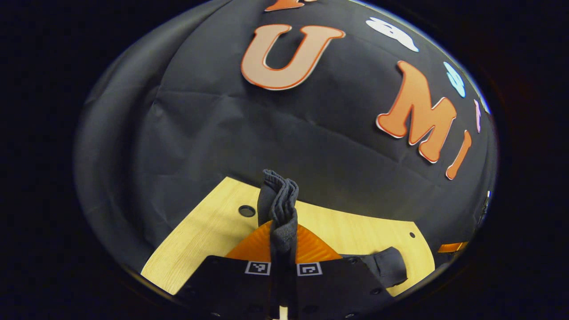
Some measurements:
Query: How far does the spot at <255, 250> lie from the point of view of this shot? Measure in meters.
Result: 0.082m
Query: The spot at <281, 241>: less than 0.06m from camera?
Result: no
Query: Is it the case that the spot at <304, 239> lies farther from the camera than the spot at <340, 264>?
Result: yes
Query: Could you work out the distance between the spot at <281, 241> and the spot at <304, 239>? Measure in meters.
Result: 0.020m
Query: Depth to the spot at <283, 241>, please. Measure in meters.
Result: 0.091m
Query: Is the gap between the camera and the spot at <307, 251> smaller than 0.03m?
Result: no
